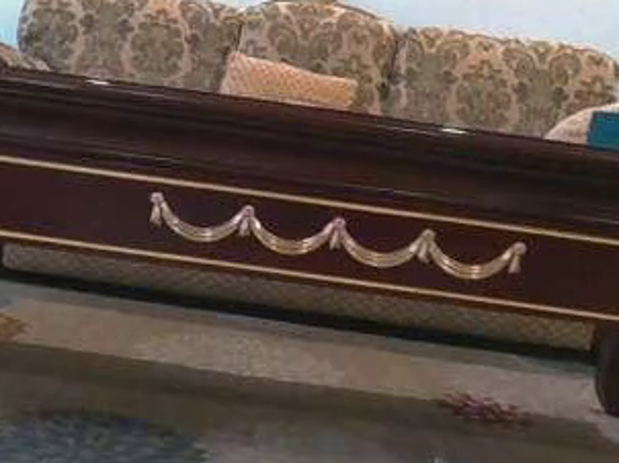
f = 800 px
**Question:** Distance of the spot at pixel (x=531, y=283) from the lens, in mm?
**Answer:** Depth: 1023mm.

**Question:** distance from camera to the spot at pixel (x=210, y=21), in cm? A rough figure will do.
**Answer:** The spot at pixel (x=210, y=21) sits about 279cm away.

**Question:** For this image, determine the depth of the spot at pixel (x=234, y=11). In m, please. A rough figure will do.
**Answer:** It's 2.85m away.

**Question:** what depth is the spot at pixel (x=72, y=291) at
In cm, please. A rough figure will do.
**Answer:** Estimated at 219cm.

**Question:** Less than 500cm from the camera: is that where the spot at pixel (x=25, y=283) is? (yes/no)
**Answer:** yes

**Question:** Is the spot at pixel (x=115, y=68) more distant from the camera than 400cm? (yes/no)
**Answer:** no

